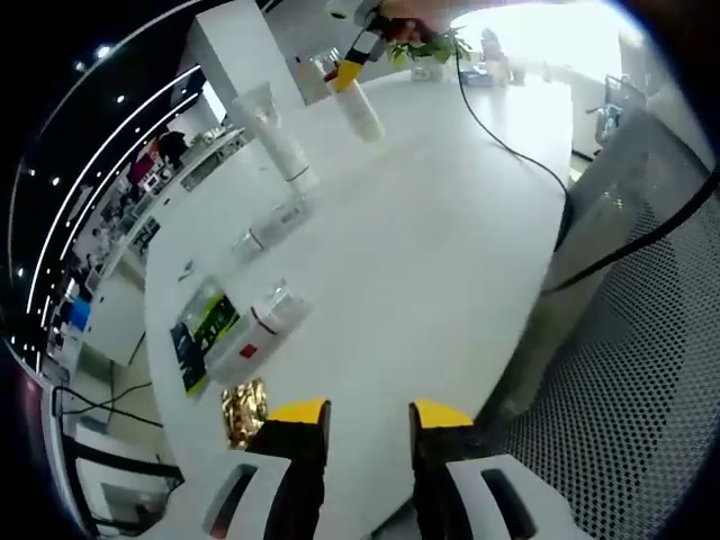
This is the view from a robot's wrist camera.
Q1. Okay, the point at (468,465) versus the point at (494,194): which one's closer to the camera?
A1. the point at (468,465)

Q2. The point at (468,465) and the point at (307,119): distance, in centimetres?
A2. 96.7 centimeters

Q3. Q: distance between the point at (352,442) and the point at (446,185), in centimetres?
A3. 27.9 centimeters

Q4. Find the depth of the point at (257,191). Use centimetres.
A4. 41.1 centimeters

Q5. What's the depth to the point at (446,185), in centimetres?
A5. 25.4 centimeters

